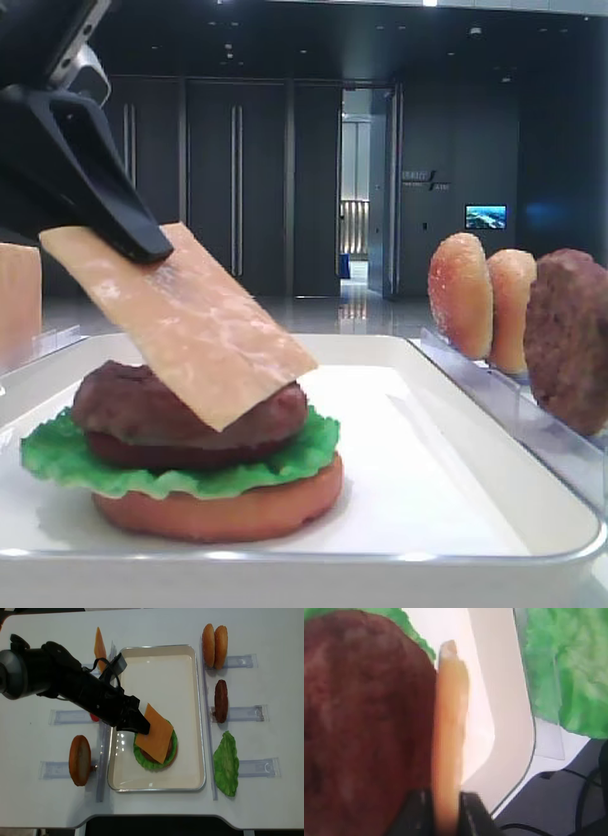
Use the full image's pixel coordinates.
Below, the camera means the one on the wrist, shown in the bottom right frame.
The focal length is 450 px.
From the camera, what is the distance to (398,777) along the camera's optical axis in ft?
0.556

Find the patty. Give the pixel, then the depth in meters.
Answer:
(329, 763), 0.145 meters

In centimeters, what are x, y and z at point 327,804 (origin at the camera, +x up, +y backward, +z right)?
(-2.7, -14.7, -4.2)

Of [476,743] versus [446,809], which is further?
[476,743]

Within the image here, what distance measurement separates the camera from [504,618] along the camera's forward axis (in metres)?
0.244

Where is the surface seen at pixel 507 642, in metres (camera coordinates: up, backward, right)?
(0.044, -0.251, 0.029)

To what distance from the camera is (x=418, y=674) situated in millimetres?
169

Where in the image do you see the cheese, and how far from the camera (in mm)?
[449, 713], 92 mm

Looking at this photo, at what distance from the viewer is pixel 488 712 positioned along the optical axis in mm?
280

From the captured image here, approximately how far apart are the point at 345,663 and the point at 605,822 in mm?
426

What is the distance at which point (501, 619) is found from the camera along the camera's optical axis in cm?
24.5

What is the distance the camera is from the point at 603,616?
27.2 centimetres

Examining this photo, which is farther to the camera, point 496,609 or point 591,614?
point 591,614

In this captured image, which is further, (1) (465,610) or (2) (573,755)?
(2) (573,755)

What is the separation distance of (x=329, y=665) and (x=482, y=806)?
0.223 ft

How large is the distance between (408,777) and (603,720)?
185mm

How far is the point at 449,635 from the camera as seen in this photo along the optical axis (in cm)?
24.2

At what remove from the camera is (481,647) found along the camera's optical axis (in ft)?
0.851
